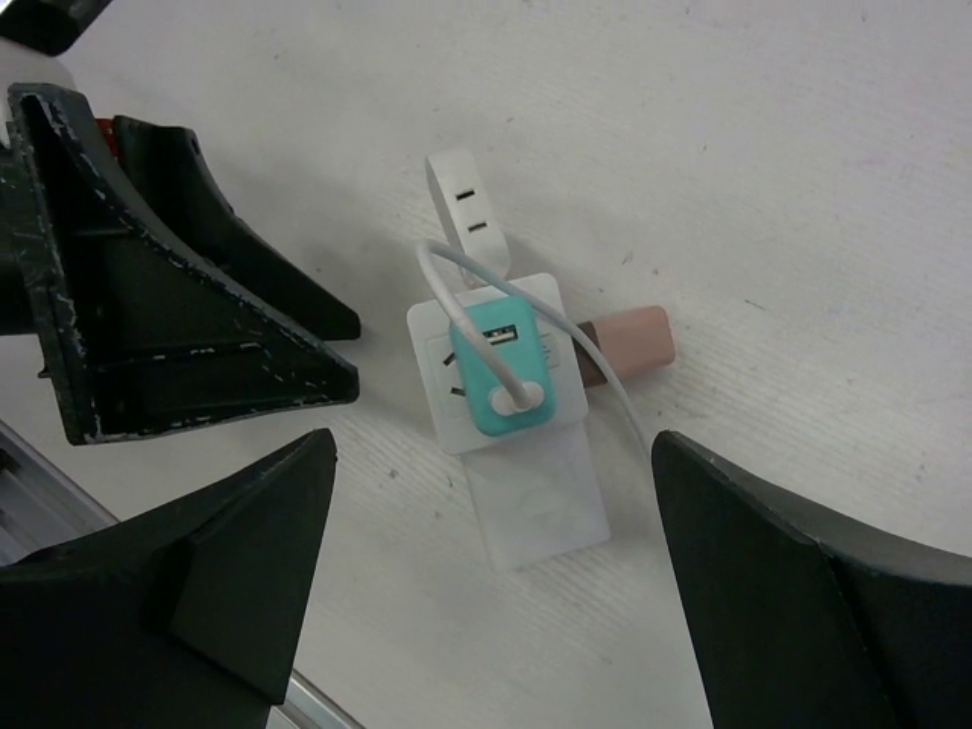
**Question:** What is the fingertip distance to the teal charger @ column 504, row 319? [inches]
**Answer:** Distance is 1.8 in.

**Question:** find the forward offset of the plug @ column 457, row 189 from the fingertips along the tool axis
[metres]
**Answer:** Roughly 0.113 m.

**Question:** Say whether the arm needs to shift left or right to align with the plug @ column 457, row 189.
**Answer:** Hmm, left.

